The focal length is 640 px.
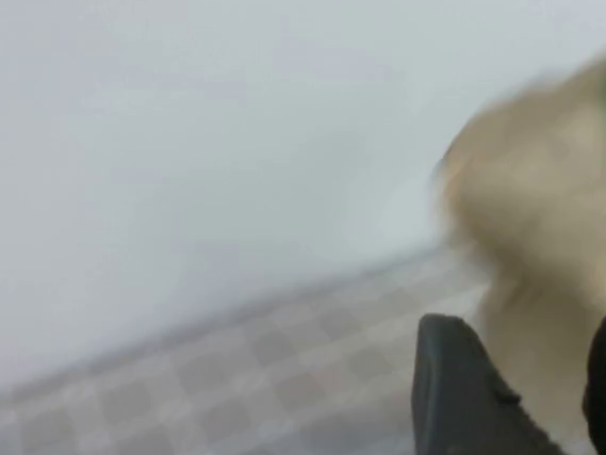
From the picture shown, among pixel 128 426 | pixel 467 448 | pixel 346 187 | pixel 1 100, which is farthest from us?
pixel 346 187

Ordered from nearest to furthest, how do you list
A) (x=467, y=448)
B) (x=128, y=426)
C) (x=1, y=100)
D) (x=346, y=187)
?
(x=467, y=448) → (x=1, y=100) → (x=128, y=426) → (x=346, y=187)

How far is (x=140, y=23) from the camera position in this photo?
0.31 metres

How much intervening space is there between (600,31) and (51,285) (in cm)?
39.4

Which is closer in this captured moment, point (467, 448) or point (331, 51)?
point (467, 448)

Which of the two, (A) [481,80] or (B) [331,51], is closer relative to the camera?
(B) [331,51]

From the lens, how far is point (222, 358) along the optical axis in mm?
383

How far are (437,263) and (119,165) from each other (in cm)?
21.3

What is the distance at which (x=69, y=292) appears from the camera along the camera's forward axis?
14.98 inches

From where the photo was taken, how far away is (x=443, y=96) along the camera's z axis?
16.41 inches

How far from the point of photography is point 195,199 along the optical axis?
380mm

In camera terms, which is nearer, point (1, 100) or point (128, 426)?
point (1, 100)

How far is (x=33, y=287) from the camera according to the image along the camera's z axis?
366 mm

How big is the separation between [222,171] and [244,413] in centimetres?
13.8

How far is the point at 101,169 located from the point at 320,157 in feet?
0.43

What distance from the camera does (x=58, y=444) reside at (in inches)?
13.80

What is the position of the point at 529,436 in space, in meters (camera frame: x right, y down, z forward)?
(0.024, 0.022, 0.070)

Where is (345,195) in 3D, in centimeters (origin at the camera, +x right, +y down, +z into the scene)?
(2.8, -2.1, 42.9)

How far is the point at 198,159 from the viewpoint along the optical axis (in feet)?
1.20

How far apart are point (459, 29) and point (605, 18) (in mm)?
126

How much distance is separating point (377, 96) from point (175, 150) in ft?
0.42

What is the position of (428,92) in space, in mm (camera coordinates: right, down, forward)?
(79, -85, 409)

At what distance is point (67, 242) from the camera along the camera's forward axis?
35.8 centimetres
